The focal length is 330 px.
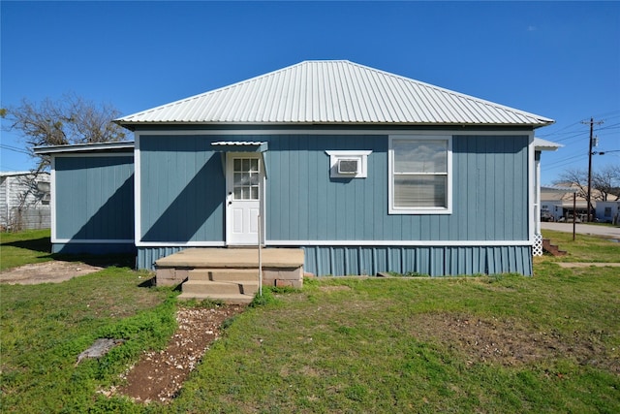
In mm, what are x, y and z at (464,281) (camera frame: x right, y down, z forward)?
(2963, 1431, 6297)

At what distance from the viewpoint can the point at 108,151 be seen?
904 cm

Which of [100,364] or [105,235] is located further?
[105,235]

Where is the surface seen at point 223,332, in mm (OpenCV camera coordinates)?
(-990, 1427, 3750)

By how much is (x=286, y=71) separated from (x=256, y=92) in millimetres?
1660

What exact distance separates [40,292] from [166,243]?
216cm

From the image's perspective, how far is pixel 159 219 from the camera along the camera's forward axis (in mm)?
6910

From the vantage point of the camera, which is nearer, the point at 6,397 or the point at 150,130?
the point at 6,397

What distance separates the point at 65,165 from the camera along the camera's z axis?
910cm

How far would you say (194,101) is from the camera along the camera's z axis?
7516 mm

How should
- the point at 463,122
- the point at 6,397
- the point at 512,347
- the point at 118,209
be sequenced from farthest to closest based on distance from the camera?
the point at 118,209
the point at 463,122
the point at 512,347
the point at 6,397

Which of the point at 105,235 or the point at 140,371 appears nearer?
the point at 140,371

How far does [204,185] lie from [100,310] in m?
3.13

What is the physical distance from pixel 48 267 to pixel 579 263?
12.7 meters

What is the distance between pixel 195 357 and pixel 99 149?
8.03 m

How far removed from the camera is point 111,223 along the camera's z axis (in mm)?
8984

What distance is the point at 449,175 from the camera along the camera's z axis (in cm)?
690

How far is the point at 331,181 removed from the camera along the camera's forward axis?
270 inches

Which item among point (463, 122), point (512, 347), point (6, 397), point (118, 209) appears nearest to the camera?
point (6, 397)

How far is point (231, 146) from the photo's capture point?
19.9 feet

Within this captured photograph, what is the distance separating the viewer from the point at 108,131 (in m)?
24.8

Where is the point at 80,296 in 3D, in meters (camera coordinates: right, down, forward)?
(-3.56, 1.39, 5.11)

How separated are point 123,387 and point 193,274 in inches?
104
